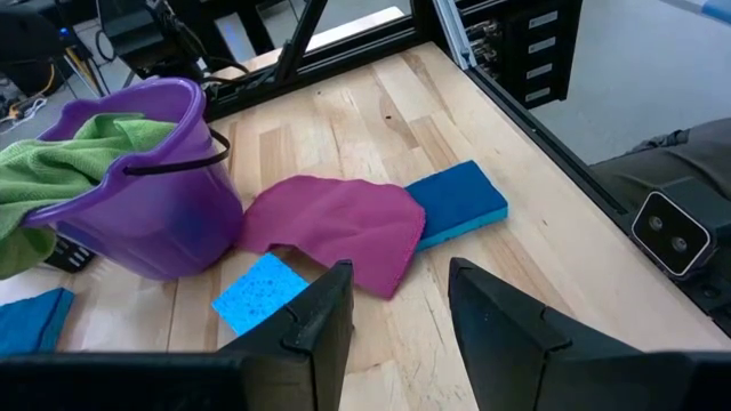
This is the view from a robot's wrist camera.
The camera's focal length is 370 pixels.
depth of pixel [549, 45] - 58.0 cm.
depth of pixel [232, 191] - 34.2 cm.
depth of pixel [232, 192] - 34.2 cm.
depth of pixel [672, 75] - 153.3 cm.
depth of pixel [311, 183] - 38.0 cm.
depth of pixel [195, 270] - 33.1 cm.
